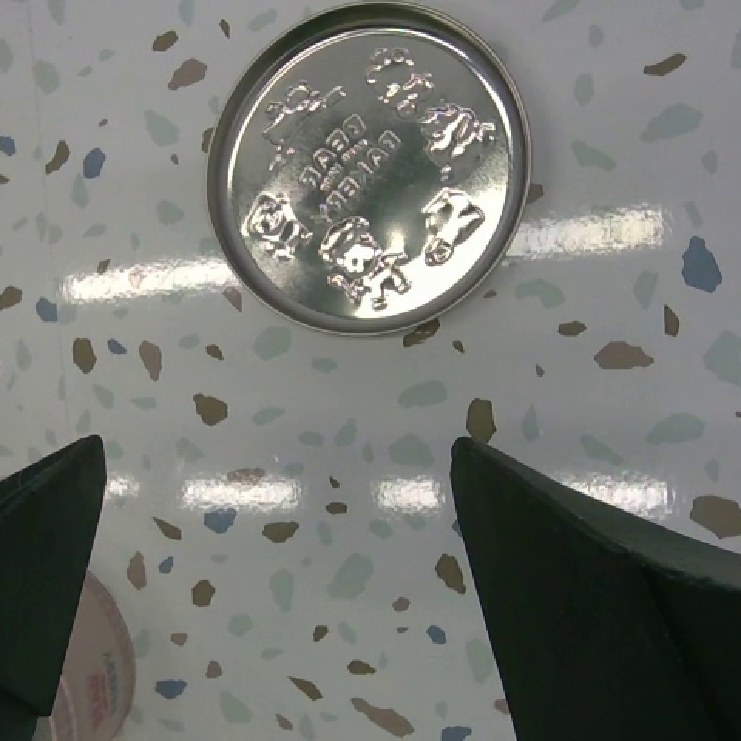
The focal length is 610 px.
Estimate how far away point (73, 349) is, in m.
0.324
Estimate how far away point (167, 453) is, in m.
0.313
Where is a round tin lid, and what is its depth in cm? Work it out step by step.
Pixel: (371, 158)
Edges: (209, 167), (528, 167)
Size in pixels = 528 - 209 = 319 px
True size ≈ 13.9 cm
Distance = focal length * true size / size in pixels = 610 * 13.9 / 319 = 26.6 cm
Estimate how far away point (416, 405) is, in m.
0.272
